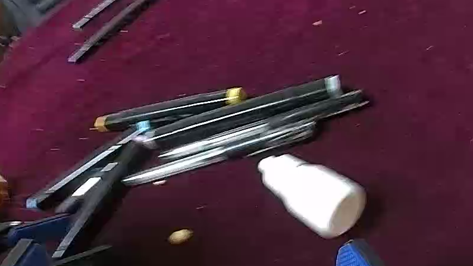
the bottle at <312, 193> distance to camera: 17.0 centimetres
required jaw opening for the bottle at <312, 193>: 3.1 centimetres
